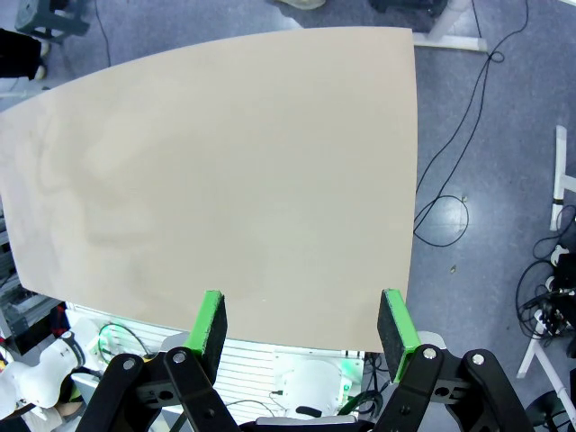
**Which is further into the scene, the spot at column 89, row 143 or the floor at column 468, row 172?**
The floor at column 468, row 172

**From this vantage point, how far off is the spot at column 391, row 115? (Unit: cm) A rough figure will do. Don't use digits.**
Forty-nine centimetres

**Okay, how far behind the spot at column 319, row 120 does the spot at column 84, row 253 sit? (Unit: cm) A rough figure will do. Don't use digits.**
Twenty centimetres

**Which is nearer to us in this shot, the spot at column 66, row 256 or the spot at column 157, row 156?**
The spot at column 157, row 156

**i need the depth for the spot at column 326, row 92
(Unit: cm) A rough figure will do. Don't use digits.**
Fifty-one centimetres

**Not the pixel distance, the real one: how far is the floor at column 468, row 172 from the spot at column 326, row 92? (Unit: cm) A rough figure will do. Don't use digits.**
One hundred eight centimetres

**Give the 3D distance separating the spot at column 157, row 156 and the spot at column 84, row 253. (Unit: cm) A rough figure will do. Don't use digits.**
Thirty-six centimetres

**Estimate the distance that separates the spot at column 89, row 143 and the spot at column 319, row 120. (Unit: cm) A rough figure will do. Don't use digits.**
Fifty-two centimetres

